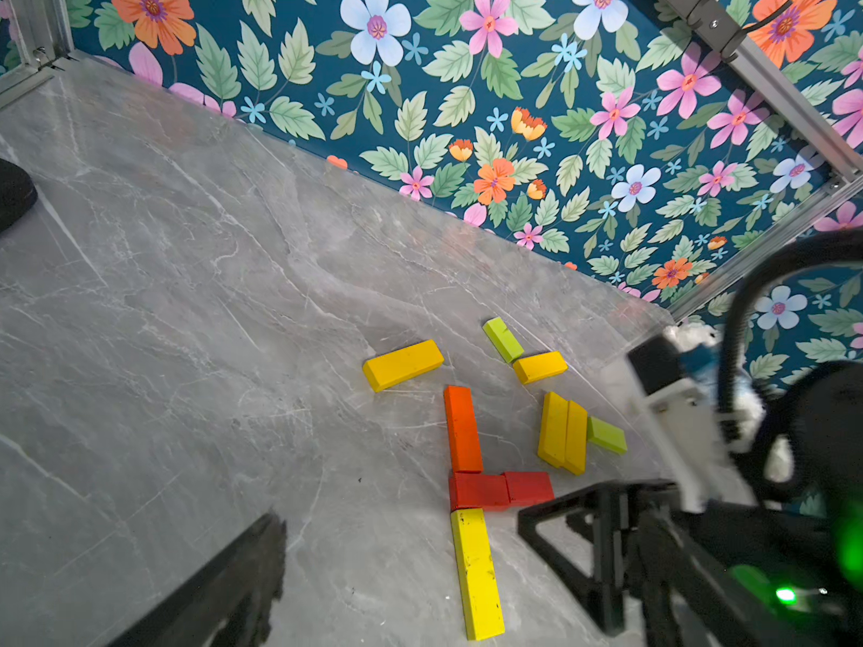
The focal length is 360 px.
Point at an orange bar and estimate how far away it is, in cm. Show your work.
Pixel: (465, 450)
Edge pixels: (457, 386), (468, 471)
Size in the image = sqrt((468 - 457)^2 + (471 - 386)^2) = 86 px
Actual size: about 8.6 cm
Depth = focal length * actual size / size in the image = 360 * 8.6 / 86 = 36.0 cm
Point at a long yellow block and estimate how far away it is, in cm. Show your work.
Pixel: (555, 405)
Edge pixels: (550, 464), (556, 394)
Size in the image = sqrt((556 - 550)^2 + (464 - 394)^2) = 70 px
Actual size: about 8.9 cm
Depth = focal length * actual size / size in the image = 360 * 8.9 / 70 = 45.8 cm
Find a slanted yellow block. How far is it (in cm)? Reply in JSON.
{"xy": [537, 367], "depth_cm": 49.9}
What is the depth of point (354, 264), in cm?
45.9
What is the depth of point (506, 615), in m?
0.313
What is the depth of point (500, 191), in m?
0.652
